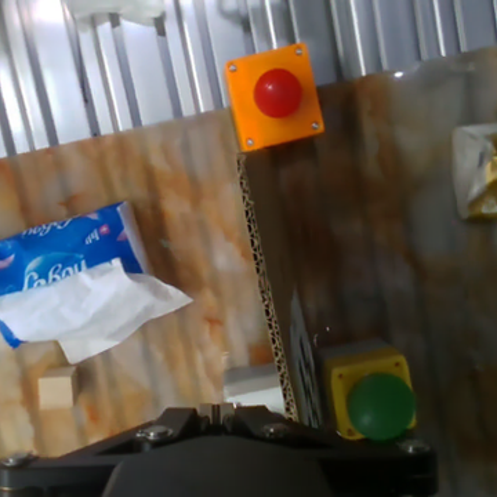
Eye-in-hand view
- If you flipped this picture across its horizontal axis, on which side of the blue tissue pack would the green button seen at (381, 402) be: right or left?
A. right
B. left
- A.
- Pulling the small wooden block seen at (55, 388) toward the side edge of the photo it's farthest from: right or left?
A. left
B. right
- B.
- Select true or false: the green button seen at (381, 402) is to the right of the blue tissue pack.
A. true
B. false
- A.
